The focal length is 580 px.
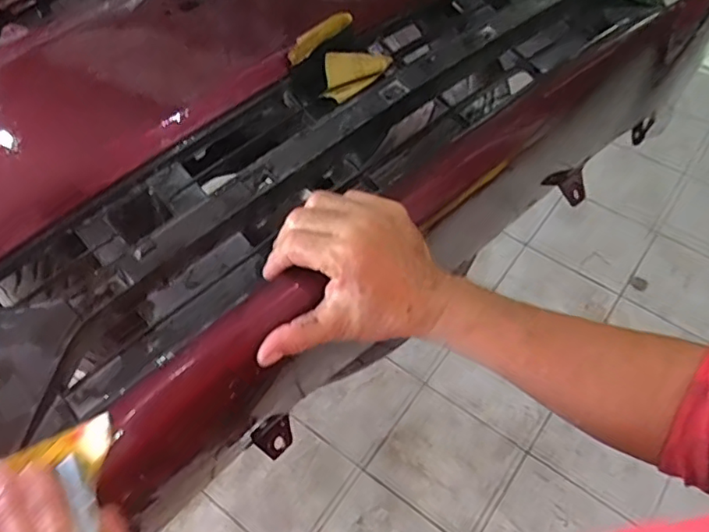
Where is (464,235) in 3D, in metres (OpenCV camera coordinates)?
(0.333, -0.095, 1.889)

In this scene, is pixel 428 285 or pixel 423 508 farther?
pixel 423 508

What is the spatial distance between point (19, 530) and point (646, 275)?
1908 millimetres

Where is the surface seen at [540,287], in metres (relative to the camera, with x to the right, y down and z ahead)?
(0.581, 0.070, 1.957)

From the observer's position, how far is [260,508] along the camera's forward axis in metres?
1.355

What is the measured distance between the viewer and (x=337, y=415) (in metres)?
1.534

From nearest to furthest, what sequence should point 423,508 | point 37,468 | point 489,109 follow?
point 37,468 < point 489,109 < point 423,508

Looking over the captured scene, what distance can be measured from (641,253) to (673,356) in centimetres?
160.6

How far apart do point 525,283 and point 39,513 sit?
71.02 inches

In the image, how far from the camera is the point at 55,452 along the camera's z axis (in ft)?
1.048

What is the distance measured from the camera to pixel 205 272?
0.464 m

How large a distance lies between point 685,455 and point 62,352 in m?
0.441

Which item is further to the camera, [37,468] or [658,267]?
[658,267]

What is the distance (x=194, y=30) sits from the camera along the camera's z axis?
21.00 inches

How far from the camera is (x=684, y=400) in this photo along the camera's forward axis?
0.420 m

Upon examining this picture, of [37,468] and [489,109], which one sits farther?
[489,109]

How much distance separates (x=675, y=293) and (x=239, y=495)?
1.406 m

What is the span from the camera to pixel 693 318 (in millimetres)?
1859

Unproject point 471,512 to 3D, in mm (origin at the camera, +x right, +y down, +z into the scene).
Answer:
(275, 596, 1444)

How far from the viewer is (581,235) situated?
1.899 meters

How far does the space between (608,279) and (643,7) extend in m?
1.211

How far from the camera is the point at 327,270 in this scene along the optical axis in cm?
40.1

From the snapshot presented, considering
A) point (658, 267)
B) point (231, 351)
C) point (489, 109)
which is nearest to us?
point (231, 351)
